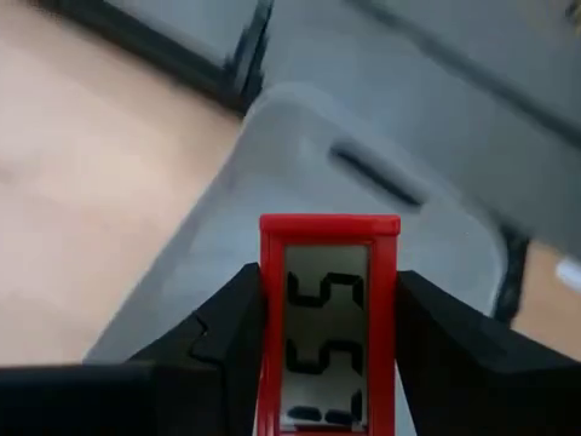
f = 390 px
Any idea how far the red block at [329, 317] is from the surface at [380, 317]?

About 0.012 m, straight-line.

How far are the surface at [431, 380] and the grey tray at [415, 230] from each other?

~0.148 m

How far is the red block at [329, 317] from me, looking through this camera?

Depth: 0.094 m.

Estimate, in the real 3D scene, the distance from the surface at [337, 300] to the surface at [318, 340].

Straight line: 0.010 m.

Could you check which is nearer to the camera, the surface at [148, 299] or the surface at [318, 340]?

That's the surface at [318, 340].

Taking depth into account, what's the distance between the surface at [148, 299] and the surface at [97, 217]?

Estimated: 0.053 m.

